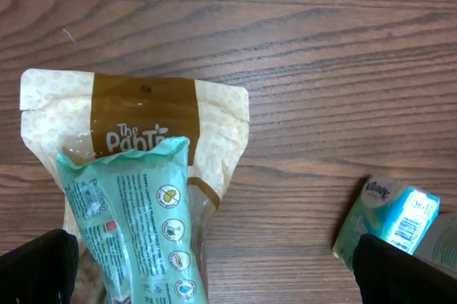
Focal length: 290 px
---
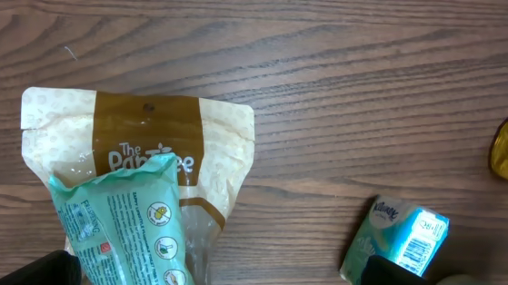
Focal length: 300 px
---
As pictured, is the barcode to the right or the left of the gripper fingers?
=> right
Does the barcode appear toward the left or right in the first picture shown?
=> right
